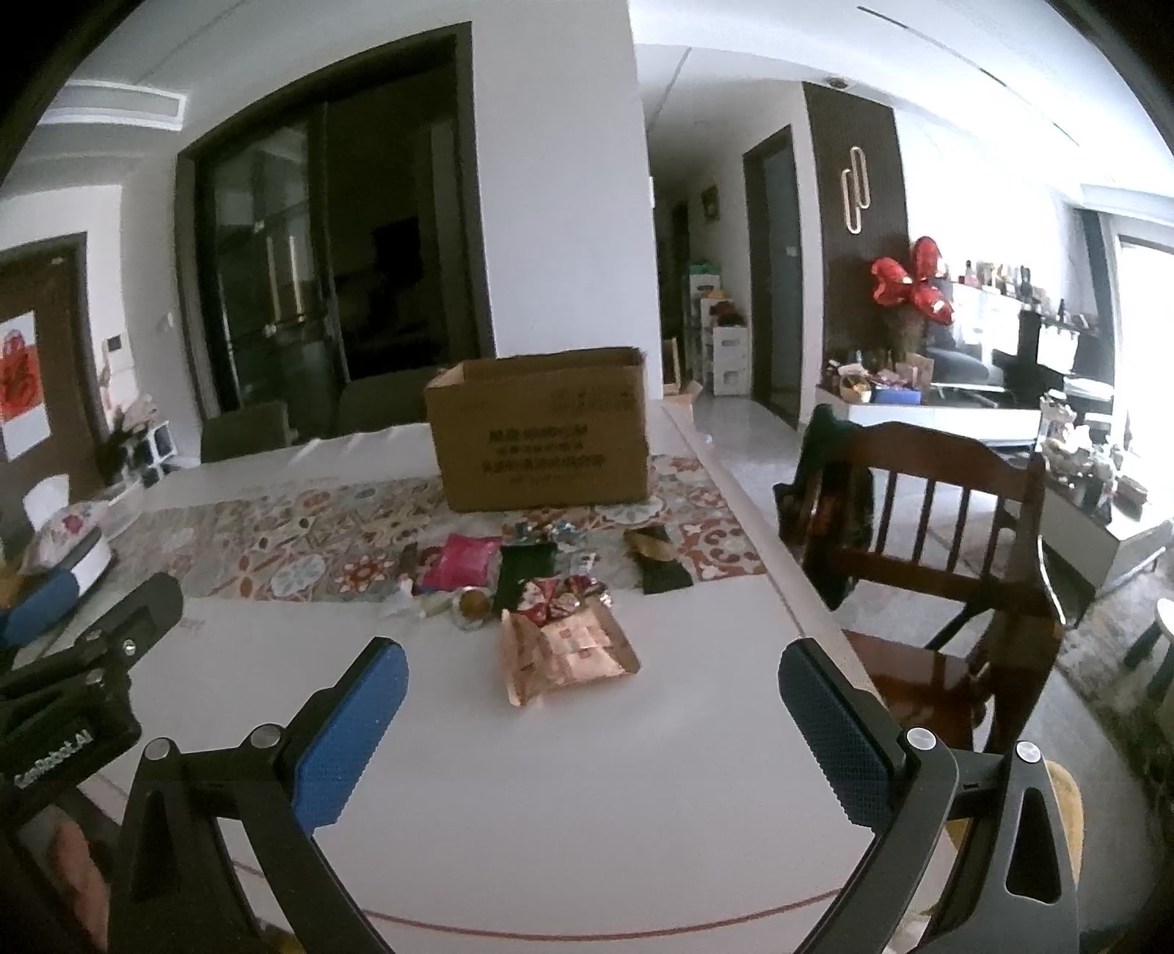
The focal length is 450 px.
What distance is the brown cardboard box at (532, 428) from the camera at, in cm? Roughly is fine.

The z-distance from the camera to the brown cardboard box at (532, 428) is 46 centimetres.

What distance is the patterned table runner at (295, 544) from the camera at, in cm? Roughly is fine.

The z-distance from the camera to the patterned table runner at (295, 544) is 47 centimetres.

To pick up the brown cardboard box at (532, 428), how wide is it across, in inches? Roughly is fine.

To fit around the brown cardboard box at (532, 428), the fingers should spread 9 inches.

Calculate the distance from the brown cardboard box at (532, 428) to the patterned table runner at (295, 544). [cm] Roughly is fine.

The direct distance between the brown cardboard box at (532, 428) and the patterned table runner at (295, 544) works out to 33 centimetres.

